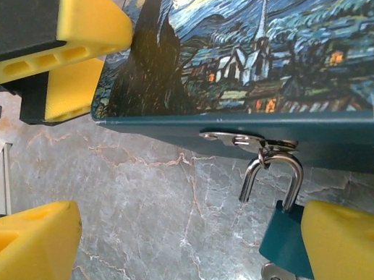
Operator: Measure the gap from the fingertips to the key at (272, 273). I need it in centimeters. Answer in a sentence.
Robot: The key at (272, 273) is located 6.3cm from the end effector's fingertips.
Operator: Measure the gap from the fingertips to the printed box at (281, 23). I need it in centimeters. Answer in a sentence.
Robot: The printed box at (281, 23) is located 6.5cm from the end effector's fingertips.
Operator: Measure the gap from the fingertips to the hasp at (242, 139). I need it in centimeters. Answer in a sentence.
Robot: The hasp at (242, 139) is located 3.1cm from the end effector's fingertips.
